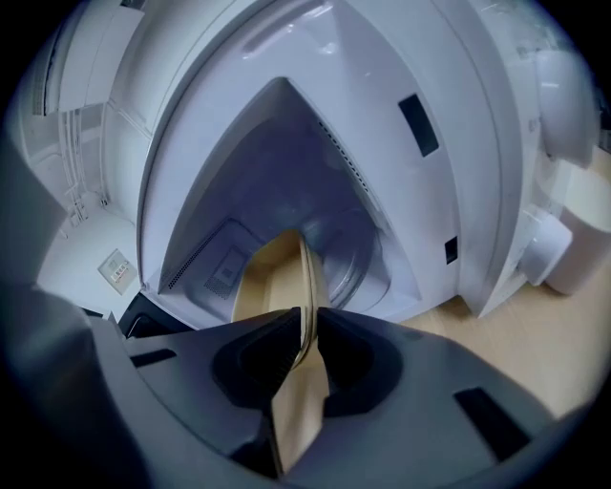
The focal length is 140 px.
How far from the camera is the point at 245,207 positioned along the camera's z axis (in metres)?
0.359

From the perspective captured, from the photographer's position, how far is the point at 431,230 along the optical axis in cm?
7.0

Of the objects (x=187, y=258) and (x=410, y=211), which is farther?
(x=187, y=258)

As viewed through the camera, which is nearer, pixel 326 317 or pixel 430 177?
pixel 430 177

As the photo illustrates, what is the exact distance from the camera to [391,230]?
0.251ft

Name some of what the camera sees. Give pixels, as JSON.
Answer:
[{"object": "glass turntable", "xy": [358, 263]}, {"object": "tan food container", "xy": [277, 277]}]

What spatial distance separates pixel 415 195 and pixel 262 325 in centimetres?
10.5

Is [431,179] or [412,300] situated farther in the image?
[412,300]

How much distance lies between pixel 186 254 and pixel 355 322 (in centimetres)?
30.7

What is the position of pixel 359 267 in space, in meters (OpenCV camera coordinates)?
(0.073, 0.036, 0.192)

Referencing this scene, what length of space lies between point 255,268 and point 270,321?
0.148 metres

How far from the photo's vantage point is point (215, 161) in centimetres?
6.1

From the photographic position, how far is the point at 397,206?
6.5 cm

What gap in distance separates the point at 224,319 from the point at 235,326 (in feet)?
0.772

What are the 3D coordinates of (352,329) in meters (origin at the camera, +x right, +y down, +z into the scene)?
(0.026, 0.048, 0.071)

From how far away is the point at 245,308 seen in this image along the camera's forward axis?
178mm

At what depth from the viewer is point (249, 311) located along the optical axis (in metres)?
0.178

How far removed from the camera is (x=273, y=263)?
219 mm
